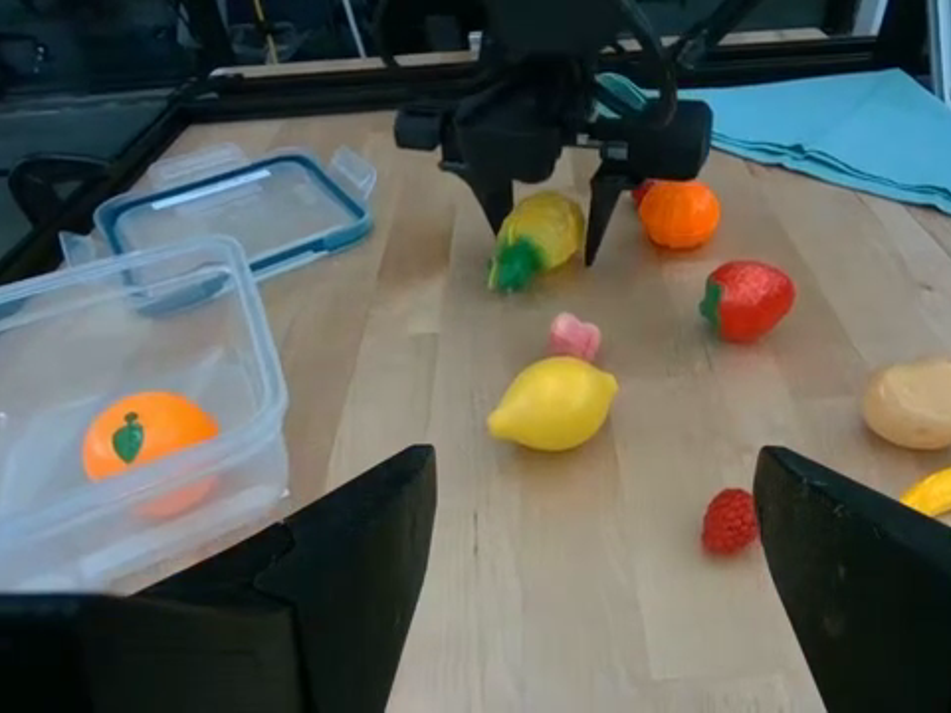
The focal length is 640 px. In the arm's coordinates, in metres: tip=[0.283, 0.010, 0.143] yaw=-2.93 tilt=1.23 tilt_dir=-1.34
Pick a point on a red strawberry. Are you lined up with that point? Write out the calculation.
Red strawberry: at (730, 525)
Where the gripper would land if lowered vertically: below the picture
Gap right in the picture ≈ 0.059 m
Gap up in the picture ≈ 0.087 m
Picture right, in the arm's axes = (cos(yaw), sin(yaw)) = (cos(-2.93), sin(-2.93)) = (-0.978, -0.210)
Picture up, in the arm's axes = (-sin(yaw), cos(yaw)) = (0.210, -0.978)
Move = gap right × picture right + gap up × picture up = 0.059 × (-0.978, -0.210) + 0.087 × (0.210, -0.978) = (-0.039, -0.097) m
Goal = tip + move = (0.283, 0.010) + (-0.039, -0.097) = (0.244, -0.087) m
Distance to move = √((-0.039)² + (-0.097)²) = 0.105 m
Lined up (within 0.02 m)? 0.105 ≥ 0.02, so no
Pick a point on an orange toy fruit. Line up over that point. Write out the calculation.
Orange toy fruit: at (678, 206)
Where the gripper would land if lowered vertically: below the picture
Gap right in the picture ≈ 0.074 m
Gap up in the picture ≈ 0.315 m
Picture right, in the arm's axes = (cos(yaw), sin(yaw)) = (cos(-2.93), sin(-2.93)) = (-0.978, -0.210)
Picture up, in the arm's axes = (-sin(yaw), cos(yaw)) = (0.210, -0.978)
Move = gap right × picture right + gap up × picture up = 0.074 × (-0.978, -0.210) + 0.315 × (0.210, -0.978) = (-0.006, -0.324) m
Goal = tip + move = (0.283, 0.010) + (-0.006, -0.324) = (0.277, -0.314) m
Distance to move = √((-0.006)² + (-0.324)²) = 0.324 m
Lined up before moving (within 0.02 m)? 0.324 ≥ 0.02, so no
